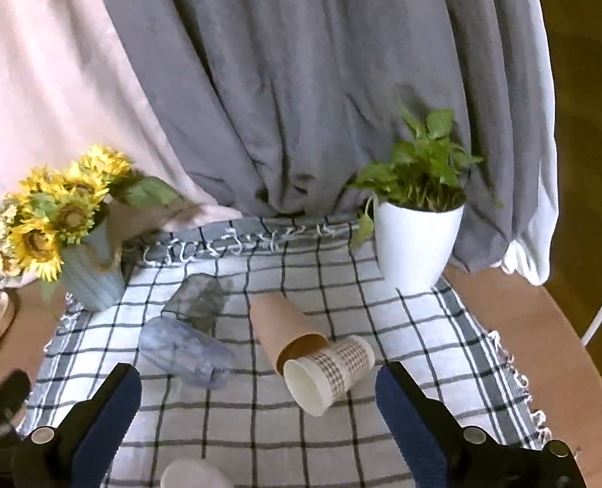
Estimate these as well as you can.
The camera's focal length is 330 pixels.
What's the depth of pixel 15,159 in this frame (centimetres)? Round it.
44 cm.
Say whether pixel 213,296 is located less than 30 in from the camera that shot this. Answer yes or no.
Yes.
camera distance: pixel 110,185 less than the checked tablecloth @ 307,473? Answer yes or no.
No.
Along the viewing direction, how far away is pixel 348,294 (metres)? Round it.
0.52 m.
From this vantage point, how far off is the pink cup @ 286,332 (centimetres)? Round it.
38 cm.
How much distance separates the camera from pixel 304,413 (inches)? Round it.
14 in.
